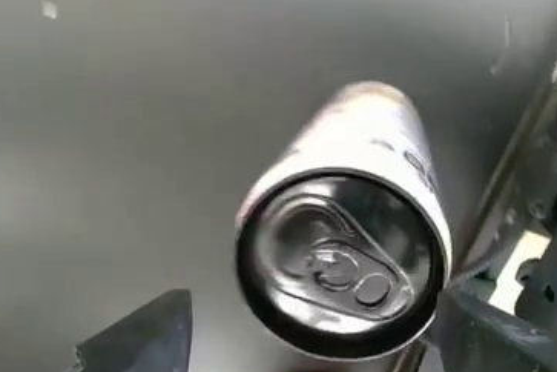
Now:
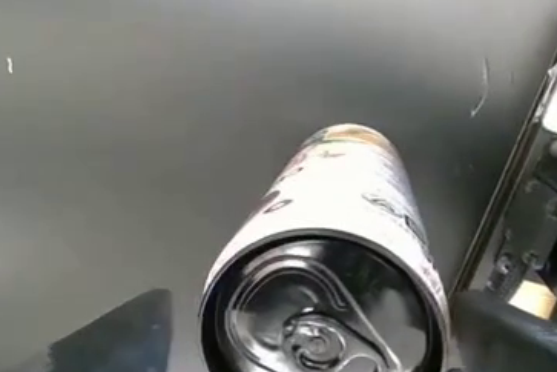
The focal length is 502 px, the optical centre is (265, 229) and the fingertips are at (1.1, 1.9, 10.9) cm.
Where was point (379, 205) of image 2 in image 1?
[386, 146]
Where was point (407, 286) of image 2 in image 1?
[412, 214]
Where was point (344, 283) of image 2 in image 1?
[354, 217]
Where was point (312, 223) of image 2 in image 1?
[326, 163]
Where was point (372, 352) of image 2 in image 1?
[384, 271]
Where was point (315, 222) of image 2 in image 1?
[329, 162]
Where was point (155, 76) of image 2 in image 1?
[184, 29]
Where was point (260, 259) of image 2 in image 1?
[283, 196]
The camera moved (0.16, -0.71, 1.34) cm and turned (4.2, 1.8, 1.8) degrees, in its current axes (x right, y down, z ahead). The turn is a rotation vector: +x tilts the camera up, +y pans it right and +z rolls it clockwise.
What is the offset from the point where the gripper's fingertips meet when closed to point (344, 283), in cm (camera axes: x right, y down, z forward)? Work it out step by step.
Match in image 1: (354, 217)
Lens distortion: small
Without the rotation = (354, 217) rotated by (-4.2, -1.8, -1.8) degrees = (338, 251)
Shift in y = 251 − 283 = -32 px
Pixels from centre = 251 − 229 = 22 px
Depth = (focal length × move down − pixels from centre × move ahead) ÷ shift = (502 × (-0.71) − 22 × 1.34) ÷ (-32) = (-356.42 − 29.48) ÷ (-32) = -385.9 ÷ (-32) = 12.1 cm
Right of the camera = (x − centre x) × depth ÷ focal length = (344 − 265) × 12.1 ÷ 502 = 1.9 cm
Down from the camera = (y − centre y) × depth ÷ focal length = (283 − 229) × 12.1 ÷ 502 = 1.3 cm
From the fingertips = (right, down, depth) − fingertips = (1.9, 1.3, 12.1) − (1.1, 1.9, 10.9) = (0.8, -0.6, 1.2) cm
Between the fingers? maybe
